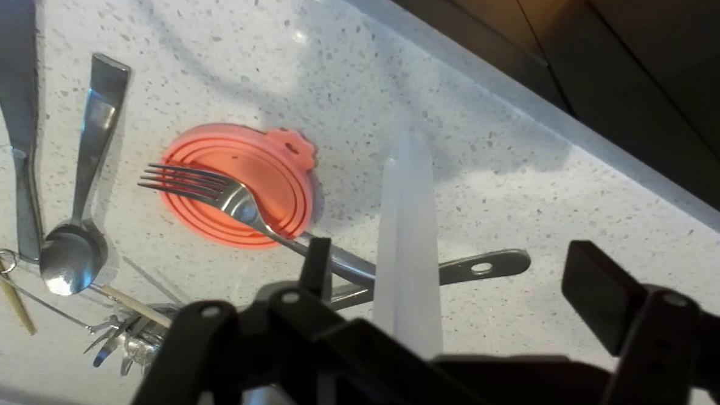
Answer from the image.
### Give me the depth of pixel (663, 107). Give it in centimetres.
63.2

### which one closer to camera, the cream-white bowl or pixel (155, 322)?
Not in this picture.

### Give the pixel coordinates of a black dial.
Can't see any black dial.

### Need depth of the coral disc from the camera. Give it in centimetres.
26.2

